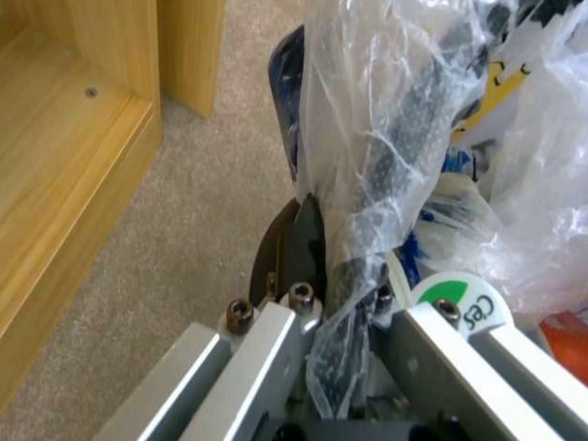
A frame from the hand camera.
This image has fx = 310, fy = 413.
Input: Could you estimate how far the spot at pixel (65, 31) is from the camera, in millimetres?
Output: It's roughly 377mm from the lens.
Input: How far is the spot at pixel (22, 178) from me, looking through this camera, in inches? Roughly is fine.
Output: Its depth is about 13in.
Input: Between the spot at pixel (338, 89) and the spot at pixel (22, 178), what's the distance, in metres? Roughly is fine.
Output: 0.38m or so.
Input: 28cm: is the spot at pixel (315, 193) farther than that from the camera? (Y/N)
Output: N.
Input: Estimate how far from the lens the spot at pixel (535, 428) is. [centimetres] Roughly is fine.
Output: Close to 6cm.
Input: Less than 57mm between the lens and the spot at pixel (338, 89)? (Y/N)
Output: N.
